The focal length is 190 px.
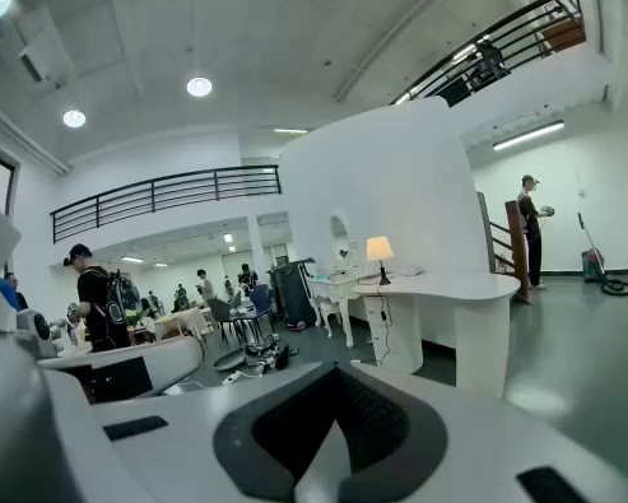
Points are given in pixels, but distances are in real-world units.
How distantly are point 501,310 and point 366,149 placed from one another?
184.6 centimetres

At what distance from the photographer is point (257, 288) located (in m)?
3.14

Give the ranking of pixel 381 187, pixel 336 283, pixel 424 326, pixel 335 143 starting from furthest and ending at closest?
pixel 335 143
pixel 336 283
pixel 381 187
pixel 424 326

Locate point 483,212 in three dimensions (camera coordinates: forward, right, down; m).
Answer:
(1.053, 1.172, -0.306)

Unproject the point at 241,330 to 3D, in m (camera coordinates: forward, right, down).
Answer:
(3.299, -1.363, 1.427)

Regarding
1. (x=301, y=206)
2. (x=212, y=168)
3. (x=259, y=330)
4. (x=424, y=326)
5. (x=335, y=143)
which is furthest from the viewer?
(x=212, y=168)

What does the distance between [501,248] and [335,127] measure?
314.4 centimetres

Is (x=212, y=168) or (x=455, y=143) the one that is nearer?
(x=455, y=143)

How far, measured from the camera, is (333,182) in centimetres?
255.2

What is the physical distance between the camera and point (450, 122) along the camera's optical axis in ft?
3.38

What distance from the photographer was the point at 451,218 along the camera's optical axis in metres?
1.18

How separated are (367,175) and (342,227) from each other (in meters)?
0.83

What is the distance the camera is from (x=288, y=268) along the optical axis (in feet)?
9.92

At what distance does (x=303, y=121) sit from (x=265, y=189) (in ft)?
7.88

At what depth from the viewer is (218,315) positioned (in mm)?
2799

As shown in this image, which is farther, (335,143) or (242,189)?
(242,189)

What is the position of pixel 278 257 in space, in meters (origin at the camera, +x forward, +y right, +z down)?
(8.582, -1.593, 0.272)

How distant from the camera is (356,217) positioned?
2240 millimetres

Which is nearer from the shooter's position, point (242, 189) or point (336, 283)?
point (336, 283)

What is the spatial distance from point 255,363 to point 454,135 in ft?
9.23

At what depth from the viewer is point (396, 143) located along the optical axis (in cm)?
149.3

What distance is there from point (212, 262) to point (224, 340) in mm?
4446

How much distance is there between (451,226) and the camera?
1.19 meters
